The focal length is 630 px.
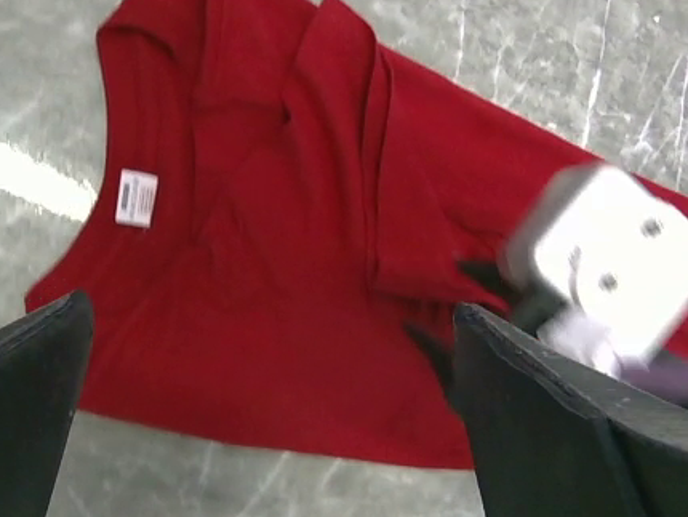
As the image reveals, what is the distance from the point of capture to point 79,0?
30.5 centimetres

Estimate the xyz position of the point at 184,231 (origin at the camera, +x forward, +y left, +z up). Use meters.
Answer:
(0.326, 0.084, 0.014)

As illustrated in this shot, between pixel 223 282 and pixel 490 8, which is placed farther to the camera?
pixel 490 8

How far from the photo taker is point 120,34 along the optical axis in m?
0.309

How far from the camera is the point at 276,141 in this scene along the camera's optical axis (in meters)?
0.350

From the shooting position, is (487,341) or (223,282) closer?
(487,341)

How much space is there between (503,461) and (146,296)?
0.785ft

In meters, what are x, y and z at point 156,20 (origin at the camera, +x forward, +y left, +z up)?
(0.313, 0.097, 0.123)

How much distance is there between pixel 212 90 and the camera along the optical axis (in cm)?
33.0

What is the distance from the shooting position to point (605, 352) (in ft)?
0.568

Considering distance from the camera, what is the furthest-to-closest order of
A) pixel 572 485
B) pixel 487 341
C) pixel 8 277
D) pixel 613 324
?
1. pixel 8 277
2. pixel 613 324
3. pixel 487 341
4. pixel 572 485

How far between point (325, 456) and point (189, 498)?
0.082 metres

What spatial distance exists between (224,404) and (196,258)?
80 mm

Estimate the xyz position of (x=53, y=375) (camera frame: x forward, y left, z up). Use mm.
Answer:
(123, 59, -24)

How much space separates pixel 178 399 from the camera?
324 millimetres

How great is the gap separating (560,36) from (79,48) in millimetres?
338

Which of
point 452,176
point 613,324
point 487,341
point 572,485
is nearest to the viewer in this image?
point 572,485

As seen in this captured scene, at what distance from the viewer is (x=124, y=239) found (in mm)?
312

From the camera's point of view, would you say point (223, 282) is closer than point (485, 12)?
Yes

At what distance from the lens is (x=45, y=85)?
11.74 inches

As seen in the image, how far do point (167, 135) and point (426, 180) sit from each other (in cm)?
16.5

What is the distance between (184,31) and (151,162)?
7.2cm

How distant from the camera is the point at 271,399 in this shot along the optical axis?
13.68 inches
